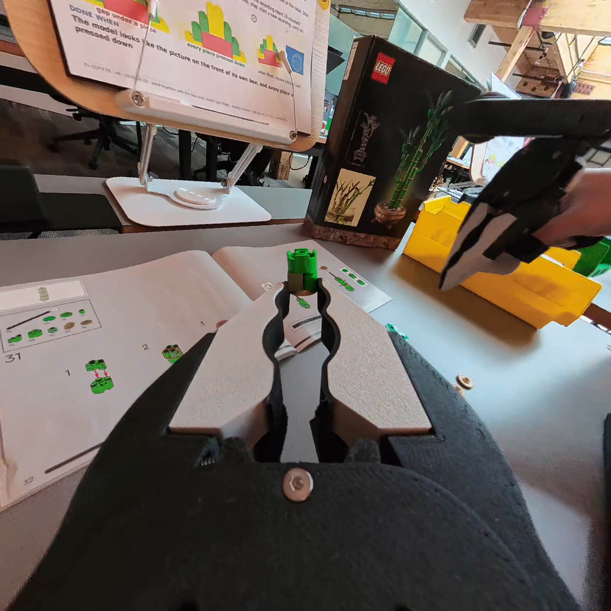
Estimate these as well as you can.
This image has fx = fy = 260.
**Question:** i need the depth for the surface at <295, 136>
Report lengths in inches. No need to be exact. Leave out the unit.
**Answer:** 14

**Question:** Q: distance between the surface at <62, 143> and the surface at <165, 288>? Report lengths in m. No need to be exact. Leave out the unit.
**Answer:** 3.07

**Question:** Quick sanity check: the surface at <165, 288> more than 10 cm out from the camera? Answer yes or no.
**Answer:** Yes.

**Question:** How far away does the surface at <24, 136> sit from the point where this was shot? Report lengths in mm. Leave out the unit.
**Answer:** 2127

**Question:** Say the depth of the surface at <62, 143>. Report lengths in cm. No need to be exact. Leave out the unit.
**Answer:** 220

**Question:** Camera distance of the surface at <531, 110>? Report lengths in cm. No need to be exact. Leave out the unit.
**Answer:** 20

